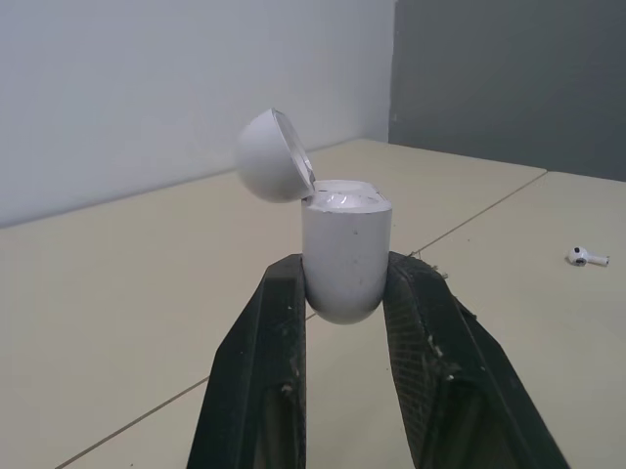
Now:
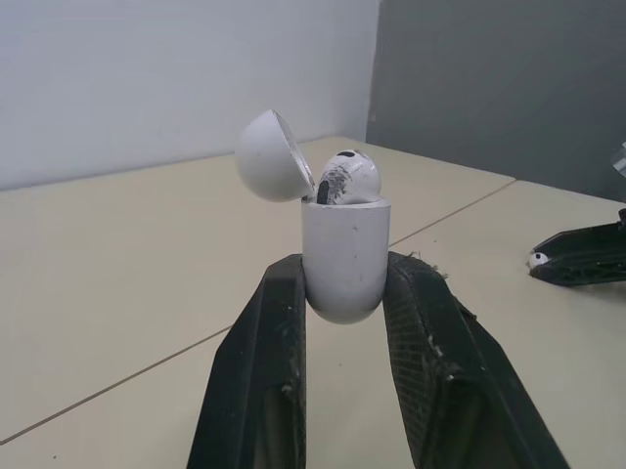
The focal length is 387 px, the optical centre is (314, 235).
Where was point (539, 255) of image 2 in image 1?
[578, 249]
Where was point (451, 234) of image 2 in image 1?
[486, 232]
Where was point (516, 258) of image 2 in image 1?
[558, 253]
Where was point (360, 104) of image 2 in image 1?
[380, 104]
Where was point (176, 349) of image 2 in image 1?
hidden
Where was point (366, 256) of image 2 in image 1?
moved
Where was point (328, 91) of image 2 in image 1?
[347, 94]
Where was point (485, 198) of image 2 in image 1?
[518, 192]
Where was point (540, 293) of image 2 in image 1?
[587, 288]
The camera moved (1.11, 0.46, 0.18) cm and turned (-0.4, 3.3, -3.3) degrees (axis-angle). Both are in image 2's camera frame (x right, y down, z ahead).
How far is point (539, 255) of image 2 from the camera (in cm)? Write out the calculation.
Match in image 1: (578, 249)
Lens distortion: small
Without the rotation = (578, 249) rotated by (0.4, -3.3, 3.3) degrees = (545, 260)
Parallax in x = 545 - 539 = 6 px, too small to triangulate
Estimated depth ~ 34.4 cm
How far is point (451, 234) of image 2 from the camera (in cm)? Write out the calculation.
Match in image 1: (486, 232)
Lens distortion: small
Without the rotation = (486, 232) rotated by (0.4, -3.3, 3.3) degrees = (460, 238)
Parallax in x = 460 - 451 = 9 px, too small to triangulate
Estimated depth ~ 40.6 cm
